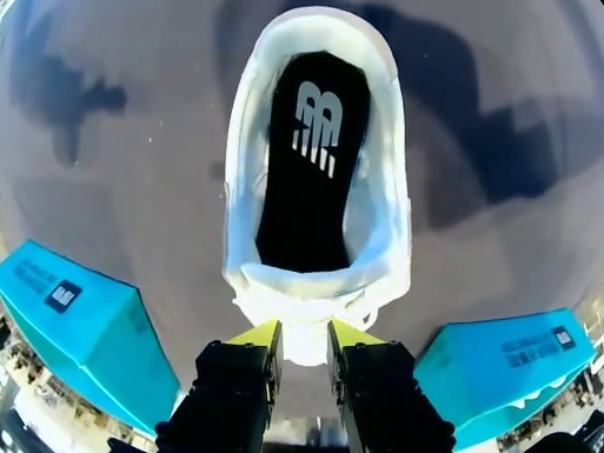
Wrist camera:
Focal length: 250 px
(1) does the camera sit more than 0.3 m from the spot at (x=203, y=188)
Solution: no
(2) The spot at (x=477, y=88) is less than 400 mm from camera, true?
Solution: yes
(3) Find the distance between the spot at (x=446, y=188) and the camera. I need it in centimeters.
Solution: It's roughly 19.4 cm from the lens.
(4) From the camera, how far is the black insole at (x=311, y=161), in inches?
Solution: I'd estimate 6.2 in.
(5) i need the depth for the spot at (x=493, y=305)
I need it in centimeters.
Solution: I'd estimate 25.3 cm.
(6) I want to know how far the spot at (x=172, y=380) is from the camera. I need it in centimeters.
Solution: 36.8 cm or so.
